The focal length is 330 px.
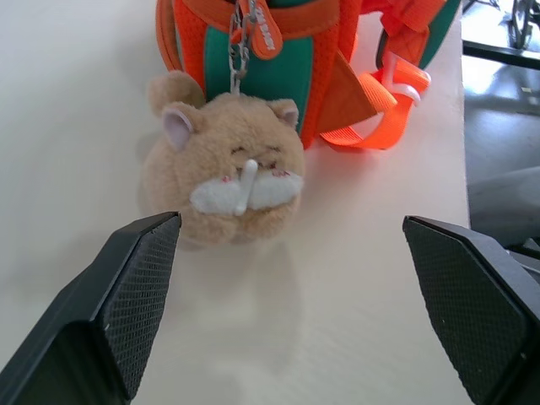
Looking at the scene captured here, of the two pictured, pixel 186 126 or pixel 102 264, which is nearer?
pixel 102 264

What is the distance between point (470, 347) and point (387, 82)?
19.2 centimetres

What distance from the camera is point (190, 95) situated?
17.8 centimetres

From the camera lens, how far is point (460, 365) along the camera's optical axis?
0.243ft

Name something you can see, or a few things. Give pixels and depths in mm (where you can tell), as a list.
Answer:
- zip chain (240, 51)
- buckle (408, 91): 222 mm

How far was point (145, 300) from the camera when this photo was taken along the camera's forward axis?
76 millimetres

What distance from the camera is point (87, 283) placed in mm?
63

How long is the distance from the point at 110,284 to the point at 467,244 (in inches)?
3.05

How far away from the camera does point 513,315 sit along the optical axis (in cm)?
6.0

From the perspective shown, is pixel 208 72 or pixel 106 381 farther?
pixel 208 72

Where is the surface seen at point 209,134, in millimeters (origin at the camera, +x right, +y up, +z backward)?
(-28, 32, -151)

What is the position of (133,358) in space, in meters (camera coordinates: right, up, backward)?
(-0.029, -0.033, -0.069)

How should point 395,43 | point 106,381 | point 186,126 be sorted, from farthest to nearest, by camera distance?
point 395,43, point 186,126, point 106,381

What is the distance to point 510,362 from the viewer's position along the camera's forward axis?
61 mm

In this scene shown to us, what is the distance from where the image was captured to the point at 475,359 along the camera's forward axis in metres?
0.070

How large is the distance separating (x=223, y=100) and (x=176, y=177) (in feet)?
0.145

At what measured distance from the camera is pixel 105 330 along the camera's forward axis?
5.9cm
